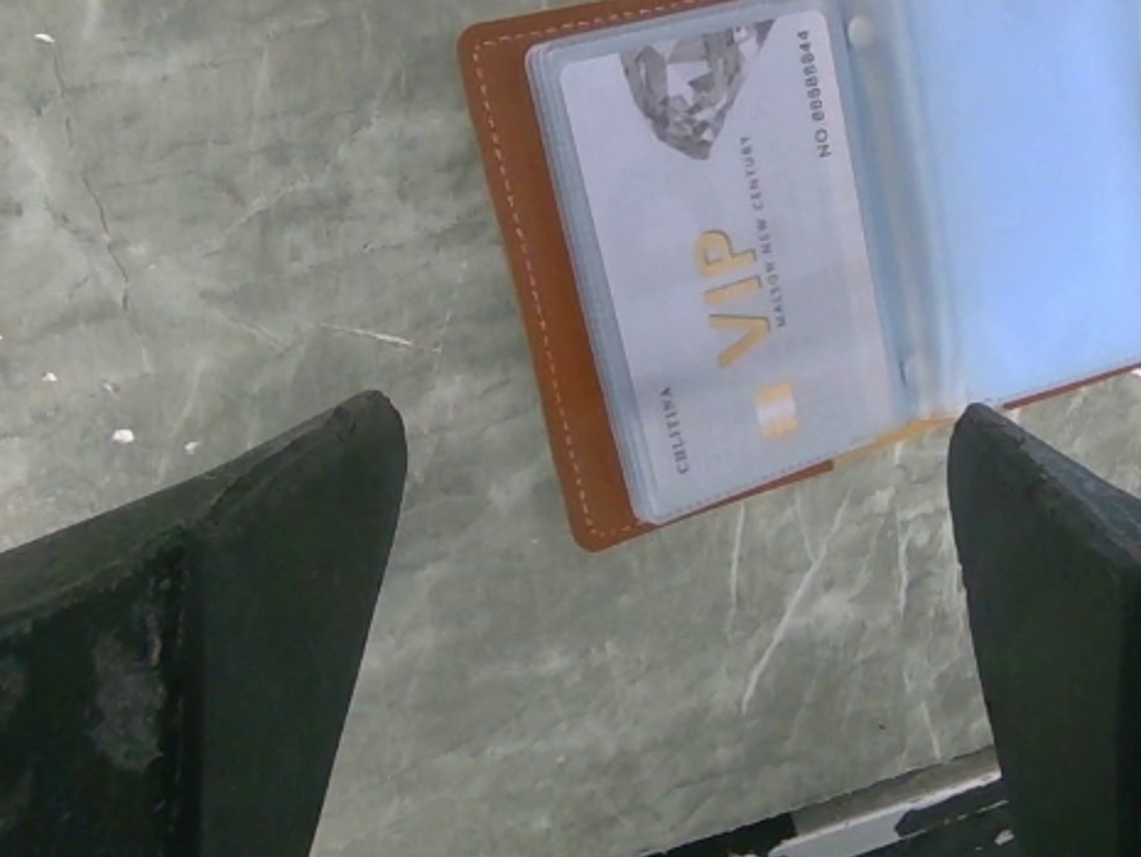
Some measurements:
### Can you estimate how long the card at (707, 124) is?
roughly 9.0 cm

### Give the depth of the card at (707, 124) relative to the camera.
roughly 19.8 cm

